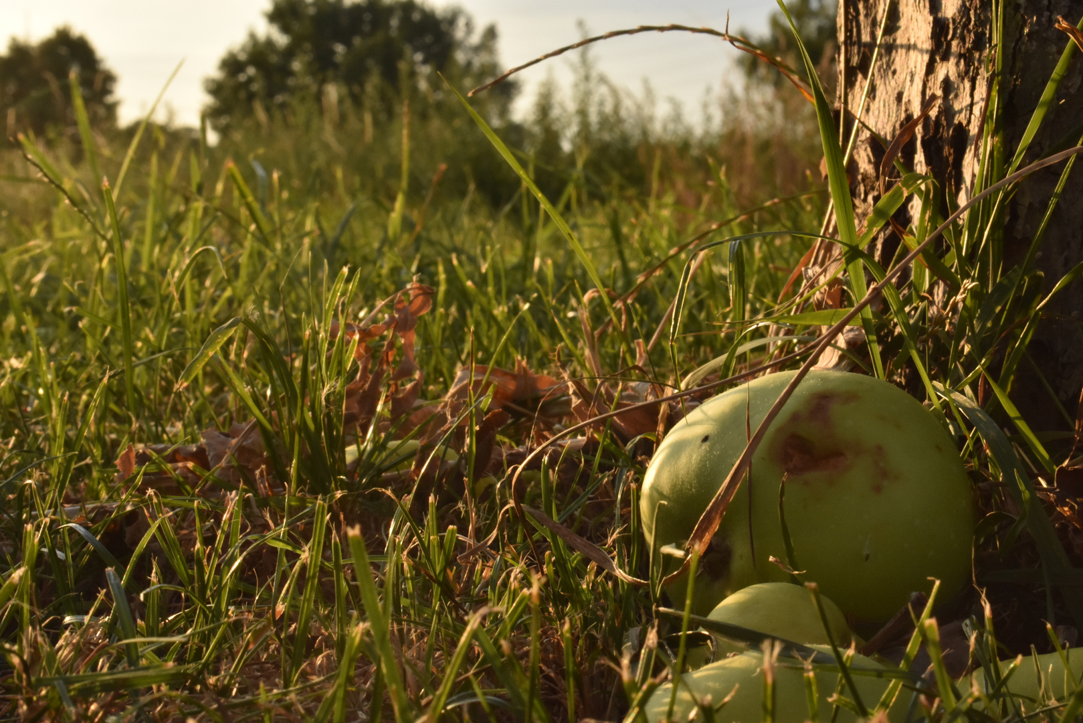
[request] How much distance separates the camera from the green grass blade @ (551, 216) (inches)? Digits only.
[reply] 12.8
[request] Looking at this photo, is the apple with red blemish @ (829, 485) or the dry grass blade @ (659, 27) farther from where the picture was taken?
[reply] dry grass blade
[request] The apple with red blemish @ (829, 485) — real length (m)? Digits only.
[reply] 0.073
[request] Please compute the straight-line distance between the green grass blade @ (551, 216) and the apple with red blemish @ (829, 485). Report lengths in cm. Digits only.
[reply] 10.8
